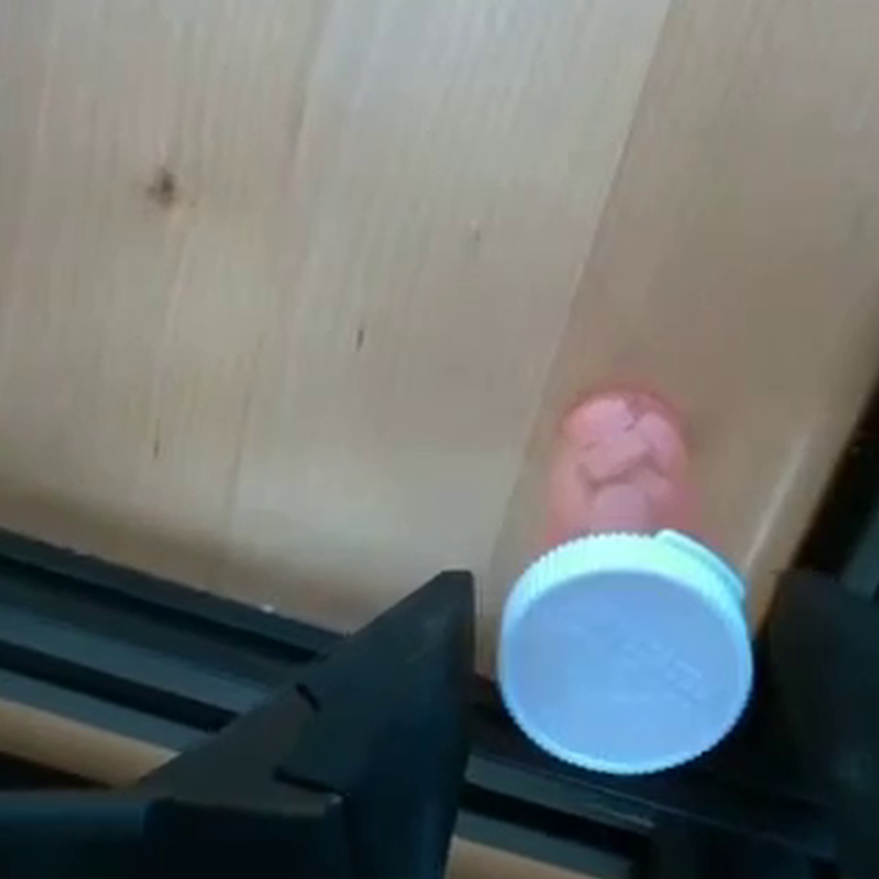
width of the white cap located at (625, 633) in scene ... 2.5 cm
